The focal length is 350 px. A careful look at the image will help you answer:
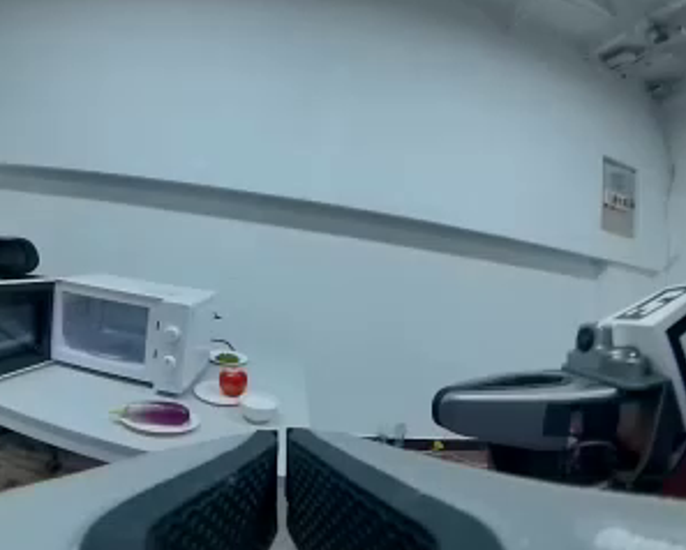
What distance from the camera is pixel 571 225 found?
7.474ft

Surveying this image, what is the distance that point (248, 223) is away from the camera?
1.949m

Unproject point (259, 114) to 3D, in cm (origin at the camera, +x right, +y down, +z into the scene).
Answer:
(-45.6, -91.9, 183.0)

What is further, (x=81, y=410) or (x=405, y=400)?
(x=405, y=400)

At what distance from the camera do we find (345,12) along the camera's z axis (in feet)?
6.262

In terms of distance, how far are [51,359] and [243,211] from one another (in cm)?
133.8

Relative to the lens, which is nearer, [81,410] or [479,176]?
[81,410]

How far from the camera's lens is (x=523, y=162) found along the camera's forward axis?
7.144 ft

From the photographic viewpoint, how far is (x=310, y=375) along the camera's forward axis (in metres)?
2.060

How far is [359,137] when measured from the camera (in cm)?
194.8

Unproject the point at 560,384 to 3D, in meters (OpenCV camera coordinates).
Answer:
(0.139, 0.069, 0.206)

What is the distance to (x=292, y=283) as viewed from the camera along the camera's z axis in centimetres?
201.5

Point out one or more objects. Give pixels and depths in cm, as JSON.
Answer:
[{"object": "eggplant", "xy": [158, 414], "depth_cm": 67.9}]

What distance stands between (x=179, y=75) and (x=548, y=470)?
227.6 centimetres

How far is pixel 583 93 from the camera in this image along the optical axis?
7.525 feet

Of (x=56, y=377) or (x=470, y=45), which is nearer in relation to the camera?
(x=56, y=377)

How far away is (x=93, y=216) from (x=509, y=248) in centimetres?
267.0

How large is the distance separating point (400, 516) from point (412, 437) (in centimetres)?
242.5
